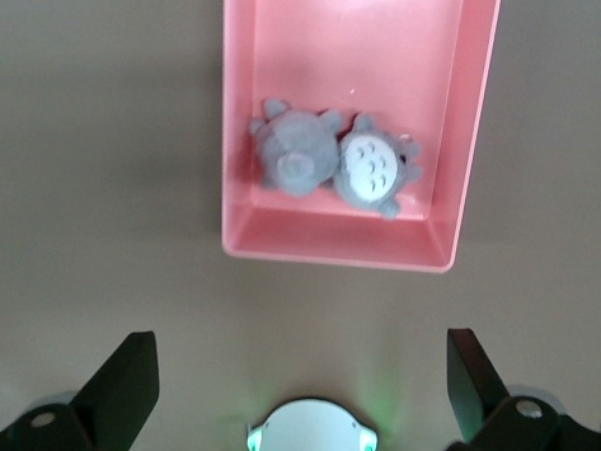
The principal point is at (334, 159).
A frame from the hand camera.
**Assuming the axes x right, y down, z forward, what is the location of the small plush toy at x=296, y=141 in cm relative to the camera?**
(-3.8, -1.8, 50.2)

